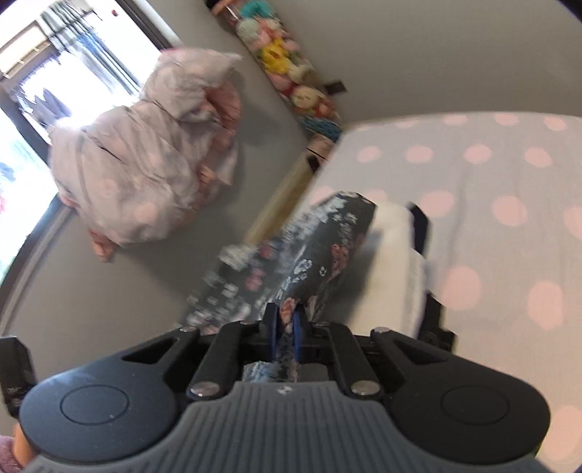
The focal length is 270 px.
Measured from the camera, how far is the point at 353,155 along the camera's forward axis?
704 mm

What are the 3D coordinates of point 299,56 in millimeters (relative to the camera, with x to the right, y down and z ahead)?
(78, -1051, 1275)

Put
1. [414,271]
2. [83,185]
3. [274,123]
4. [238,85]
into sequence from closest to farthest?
[414,271] → [83,185] → [238,85] → [274,123]

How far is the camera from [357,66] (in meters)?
1.243

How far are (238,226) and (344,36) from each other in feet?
3.932

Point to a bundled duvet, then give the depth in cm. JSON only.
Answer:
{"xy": [146, 160], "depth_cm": 84.7}

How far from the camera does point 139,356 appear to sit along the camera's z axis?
0.219 feet

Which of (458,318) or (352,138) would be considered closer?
(458,318)

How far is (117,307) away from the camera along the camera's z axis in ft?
3.393

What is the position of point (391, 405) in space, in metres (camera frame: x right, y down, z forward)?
(0.023, 0.036, 0.049)

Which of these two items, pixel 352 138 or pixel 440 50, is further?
pixel 440 50

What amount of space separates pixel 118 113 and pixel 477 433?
1196 millimetres

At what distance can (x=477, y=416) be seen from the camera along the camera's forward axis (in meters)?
0.038

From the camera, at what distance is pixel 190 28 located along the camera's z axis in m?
1.053

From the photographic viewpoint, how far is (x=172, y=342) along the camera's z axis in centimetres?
7.8

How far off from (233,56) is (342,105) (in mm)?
810

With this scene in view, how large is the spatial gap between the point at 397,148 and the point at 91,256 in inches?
46.77

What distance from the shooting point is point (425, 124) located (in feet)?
2.046
